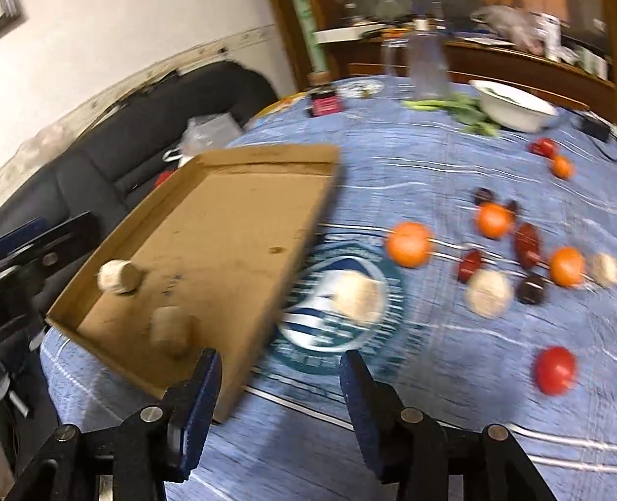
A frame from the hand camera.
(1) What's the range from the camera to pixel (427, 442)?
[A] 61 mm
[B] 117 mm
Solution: A
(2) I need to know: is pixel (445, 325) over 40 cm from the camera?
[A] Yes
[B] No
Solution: B
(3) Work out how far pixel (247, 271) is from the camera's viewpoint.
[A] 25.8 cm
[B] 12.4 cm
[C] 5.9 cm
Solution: A
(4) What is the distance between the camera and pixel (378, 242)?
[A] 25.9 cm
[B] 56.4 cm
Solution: A
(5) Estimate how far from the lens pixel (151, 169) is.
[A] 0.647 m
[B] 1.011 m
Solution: B
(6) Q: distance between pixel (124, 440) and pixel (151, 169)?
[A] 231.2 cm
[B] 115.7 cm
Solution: B
